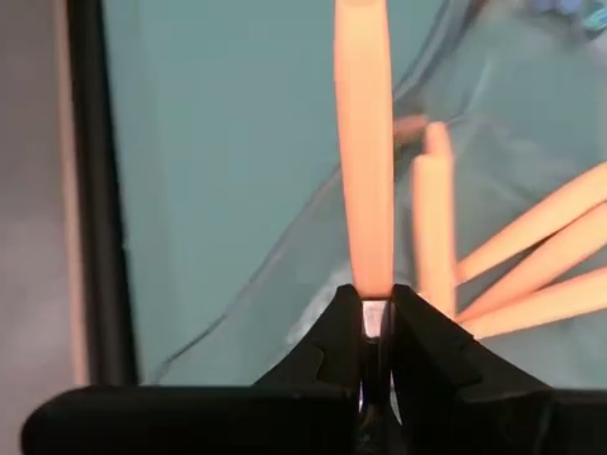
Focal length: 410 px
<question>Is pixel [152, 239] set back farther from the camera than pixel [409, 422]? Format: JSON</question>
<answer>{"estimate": true}</answer>
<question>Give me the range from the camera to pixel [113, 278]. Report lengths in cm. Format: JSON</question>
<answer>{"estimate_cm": 24.7}</answer>
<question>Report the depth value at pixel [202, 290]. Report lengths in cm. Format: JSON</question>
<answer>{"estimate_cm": 24.9}</answer>
